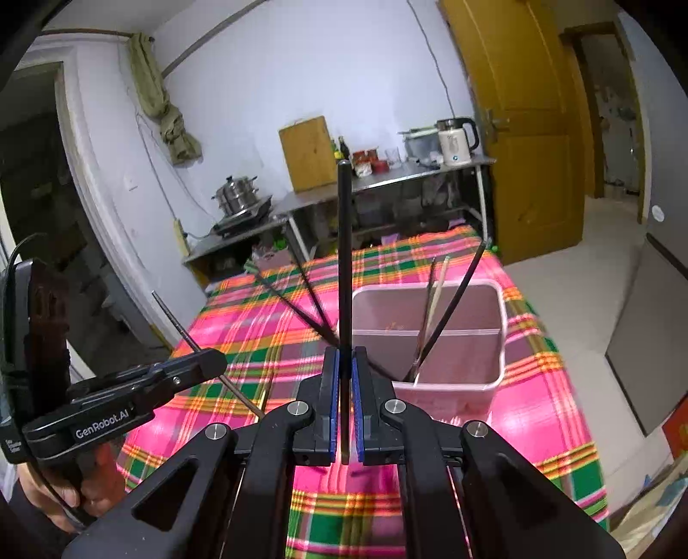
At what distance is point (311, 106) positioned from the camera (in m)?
1.34

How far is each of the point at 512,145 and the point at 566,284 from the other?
2.837 ft

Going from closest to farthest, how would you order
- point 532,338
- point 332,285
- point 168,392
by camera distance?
point 168,392, point 532,338, point 332,285

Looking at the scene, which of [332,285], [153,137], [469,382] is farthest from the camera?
[153,137]

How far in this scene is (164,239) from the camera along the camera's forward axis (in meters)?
1.25

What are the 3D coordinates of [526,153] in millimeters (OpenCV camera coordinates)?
(1038, -765, 1077)

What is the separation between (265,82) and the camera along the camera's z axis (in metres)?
1.24

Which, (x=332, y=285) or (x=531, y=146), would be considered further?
(x=531, y=146)

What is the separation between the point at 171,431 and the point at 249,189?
1.35 m

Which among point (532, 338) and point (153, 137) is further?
point (153, 137)

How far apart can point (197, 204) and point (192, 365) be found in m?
1.80

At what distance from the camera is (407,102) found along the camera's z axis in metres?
1.29

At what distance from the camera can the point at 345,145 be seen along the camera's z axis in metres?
1.44

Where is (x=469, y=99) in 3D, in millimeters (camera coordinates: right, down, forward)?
(817, -1215, 1227)

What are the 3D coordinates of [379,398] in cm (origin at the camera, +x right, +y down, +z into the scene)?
(1.3, 3.8, 8.6)

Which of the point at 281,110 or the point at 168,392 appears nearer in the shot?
the point at 168,392

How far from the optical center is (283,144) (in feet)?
4.79

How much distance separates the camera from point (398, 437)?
6.8cm

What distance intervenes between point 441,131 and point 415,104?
0.44 metres

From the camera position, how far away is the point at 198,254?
138.1 cm

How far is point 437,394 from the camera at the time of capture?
0.626ft

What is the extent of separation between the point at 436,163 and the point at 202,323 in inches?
49.68

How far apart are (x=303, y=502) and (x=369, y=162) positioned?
1579 millimetres
